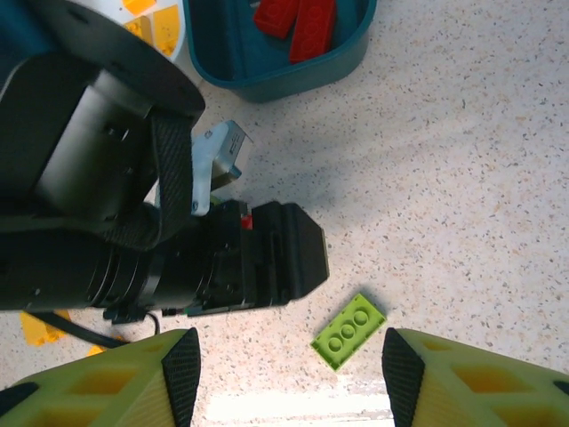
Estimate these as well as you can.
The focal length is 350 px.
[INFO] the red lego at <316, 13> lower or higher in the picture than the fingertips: higher
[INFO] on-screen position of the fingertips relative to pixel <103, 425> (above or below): above
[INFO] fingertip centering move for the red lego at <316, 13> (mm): right by 26, up by 99
